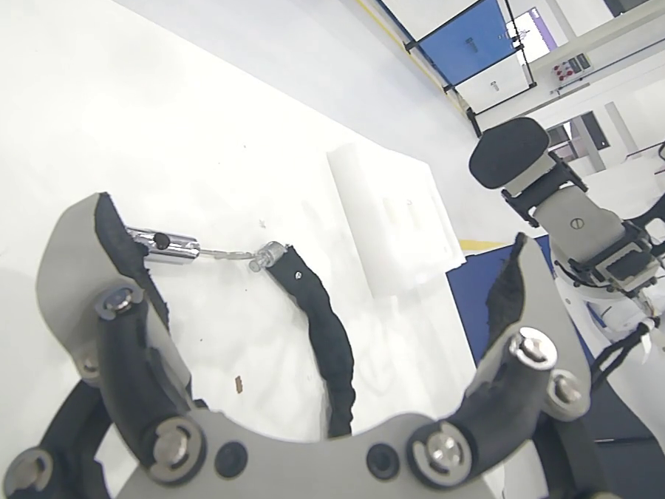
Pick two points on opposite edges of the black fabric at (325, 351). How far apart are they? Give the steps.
Physical size ≈ 15.6 cm
Opposite edges: (287, 247), (351, 422)
Apparent size = √((351 − 287)² + (422 − 247)²) = 186 px
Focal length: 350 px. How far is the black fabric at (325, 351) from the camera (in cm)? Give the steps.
Depth = focal length × physical size / apparent size = 350 × 15.6 / 186 = 29.4 cm
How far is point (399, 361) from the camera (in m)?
0.42
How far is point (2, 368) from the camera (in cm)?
15.1
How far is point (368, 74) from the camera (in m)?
2.78
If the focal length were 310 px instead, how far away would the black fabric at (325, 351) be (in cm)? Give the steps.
Depth = focal length × physical size / apparent size = 310 × 15.6 / 186 = 26.0 cm
